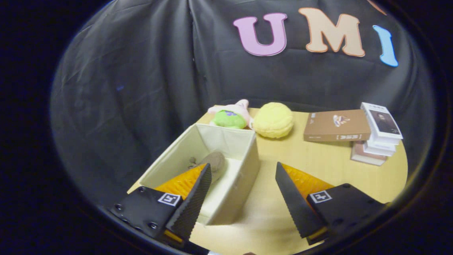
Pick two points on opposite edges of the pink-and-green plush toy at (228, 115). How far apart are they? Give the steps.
Physical size: about 15.6 cm
Edges: (213, 119), (248, 112)
Size in pixels = sqrt((248 - 213)^2 + (119 - 112)^2) = 36 px
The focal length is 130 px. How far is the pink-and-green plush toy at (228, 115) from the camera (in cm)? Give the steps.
Distance = focal length * physical size / size in pixels = 130 * 15.6 / 36 = 56.3 cm
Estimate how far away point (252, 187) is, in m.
0.339
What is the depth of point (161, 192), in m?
0.065
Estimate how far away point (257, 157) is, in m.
0.344
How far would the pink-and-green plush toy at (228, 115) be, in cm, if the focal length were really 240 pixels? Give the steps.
Distance = focal length * physical size / size in pixels = 240 * 15.6 / 36 = 104.0 cm
